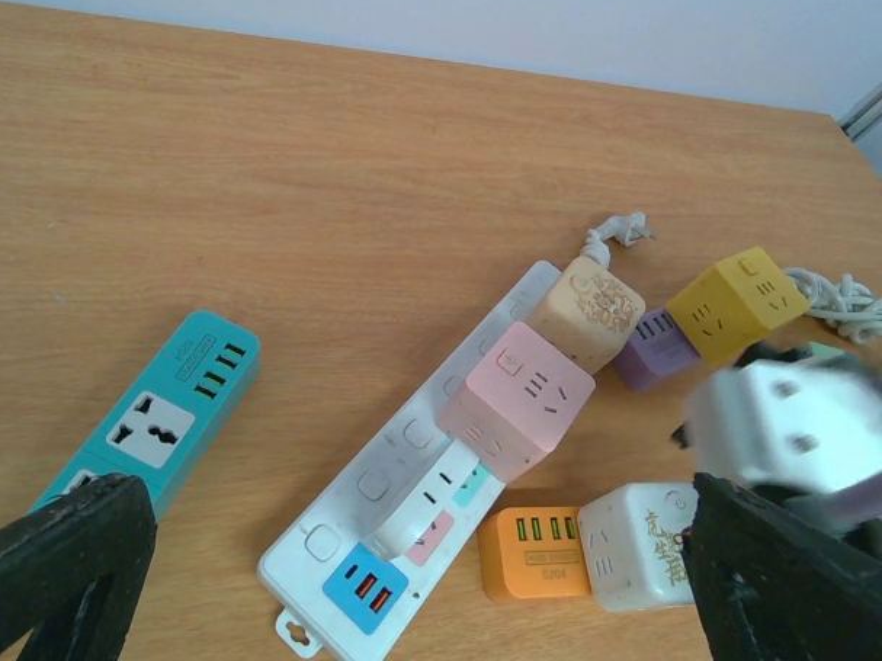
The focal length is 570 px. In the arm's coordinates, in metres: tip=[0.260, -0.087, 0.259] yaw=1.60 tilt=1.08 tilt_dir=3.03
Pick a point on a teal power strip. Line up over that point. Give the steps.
Teal power strip: at (157, 432)
Spot straight below the gripper: (286, 636)
Gap right in the image ≈ -0.084 m
Gap up in the image ≈ 0.090 m
Image right, in the arm's axes = (cos(yaw), sin(yaw)) = (cos(1.60), sin(1.60)) = (-0.029, 1.000)
Image up, in the arm's axes = (-sin(yaw), cos(yaw)) = (-1.000, -0.029)
Move = gap right · image right + gap up · image up = -0.084 · (-0.029, 1.000) + 0.090 · (-1.000, -0.029) = (-0.088, -0.087) m
Target = tip + move = (0.260, -0.087) + (-0.088, -0.087) = (0.172, -0.174) m
Distance to move = √((-0.088)² + (-0.087)²) = 0.124 m
Lined up before the move (within 0.02 m)? 0.124 ≥ 0.02, so no
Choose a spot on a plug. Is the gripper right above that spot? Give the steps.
Plug: at (631, 529)
Spot straight below the gripper: (286, 636)
Gap right in the image ≈ 0.155 m
Gap up in the image ≈ 0.046 m
Image right, in the arm's axes = (cos(yaw), sin(yaw)) = (cos(1.60), sin(1.60)) = (-0.029, 1.000)
Image up, in the arm's axes = (-sin(yaw), cos(yaw)) = (-1.000, -0.029)
Move = gap right · image right + gap up · image up = 0.155 · (-0.029, 1.000) + 0.046 · (-1.000, -0.029) = (-0.050, 0.154) m
Target = tip + move = (0.260, -0.087) + (-0.050, 0.154) = (0.210, 0.067) m
Distance to move = √((-0.050)² + 0.154²) = 0.162 m
Lined up (within 0.02 m)? 0.162 ≥ 0.02, so no
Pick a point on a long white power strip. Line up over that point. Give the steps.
Long white power strip: at (350, 602)
Spot straight below the gripper: (286, 636)
Gap right in the image ≈ 0.027 m
Gap up in the image ≈ 0.014 m
Image right, in the arm's axes = (cos(yaw), sin(yaw)) = (cos(1.60), sin(1.60)) = (-0.029, 1.000)
Image up, in the arm's axes = (-sin(yaw), cos(yaw)) = (-1.000, -0.029)
Move = gap right · image right + gap up · image up = 0.027 · (-0.029, 1.000) + 0.014 · (-1.000, -0.029) = (-0.015, 0.027) m
Target = tip + move = (0.260, -0.087) + (-0.015, 0.027) = (0.245, -0.060) m
Distance to move = √((-0.015)² + 0.027²) = 0.031 m
Lined up before the move (within 0.02 m)? 0.031 ≥ 0.02, so no
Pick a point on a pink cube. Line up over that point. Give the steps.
Pink cube: at (515, 406)
Spot straight below the gripper: (286, 636)
Gap right in the image ≈ 0.097 m
Gap up in the image ≈ 0.104 m
Image right, in the arm's axes = (cos(yaw), sin(yaw)) = (cos(1.60), sin(1.60)) = (-0.029, 1.000)
Image up, in the arm's axes = (-sin(yaw), cos(yaw)) = (-1.000, -0.029)
Move = gap right · image right + gap up · image up = 0.097 · (-0.029, 1.000) + 0.104 · (-1.000, -0.029) = (-0.107, 0.094) m
Target = tip + move = (0.260, -0.087) + (-0.107, 0.094) = (0.153, 0.007) m
Distance to move = √((-0.107)² + 0.094²) = 0.142 m
Lined up before the move (within 0.02 m)? 0.142 ≥ 0.02, so no
